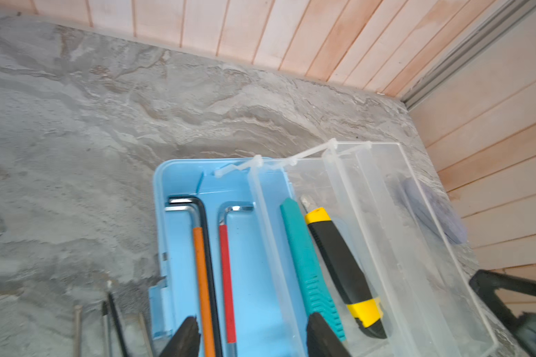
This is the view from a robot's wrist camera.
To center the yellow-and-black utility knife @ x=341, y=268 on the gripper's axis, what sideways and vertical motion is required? It's 98 mm to the right and 90 mm down in the gripper's frame.
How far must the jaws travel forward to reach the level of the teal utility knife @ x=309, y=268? 119 mm ahead.
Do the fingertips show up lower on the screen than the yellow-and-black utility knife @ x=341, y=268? Yes.
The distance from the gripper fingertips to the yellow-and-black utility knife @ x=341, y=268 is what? Close to 185 mm.
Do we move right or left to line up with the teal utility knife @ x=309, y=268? The answer is right.
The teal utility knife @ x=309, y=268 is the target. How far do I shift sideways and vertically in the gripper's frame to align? To line the gripper up with the teal utility knife @ x=309, y=268 in its own frame, it should move 60 mm to the right and 81 mm down.
